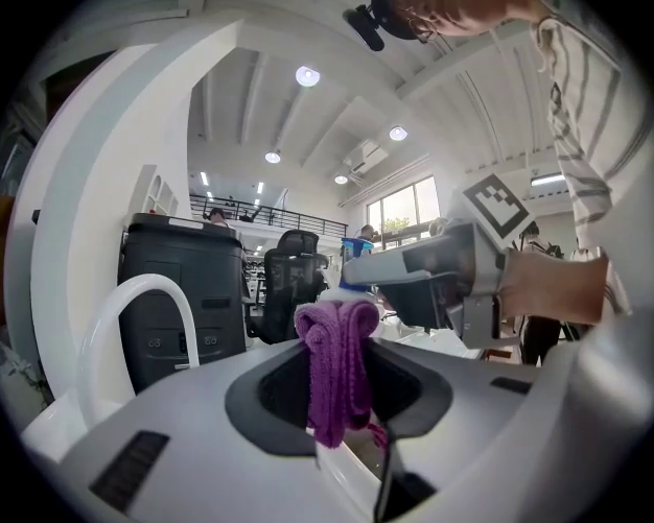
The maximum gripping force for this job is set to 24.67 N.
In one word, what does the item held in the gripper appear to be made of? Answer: Fabric
Measure how far the purple cloth @ (334, 360) and pixel (335, 221) are from each other. (in metres) Answer: 7.15
From the camera, how far is pixel (248, 193)? (in metres) Answer: 5.39
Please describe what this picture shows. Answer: A wide-angle view from a gripper shows a folded purple cloth held between its dark jaws in a bright, high-ceilinged workspace with an office chair, a large black case and a person reaching in from the right.
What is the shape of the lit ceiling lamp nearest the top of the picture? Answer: Round
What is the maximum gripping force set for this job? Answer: The maximum gripping force is set to 24.67 N.
Could you estimate how far the purple cloth @ (334, 360) is from the camera? (in metres) Answer: 0.08
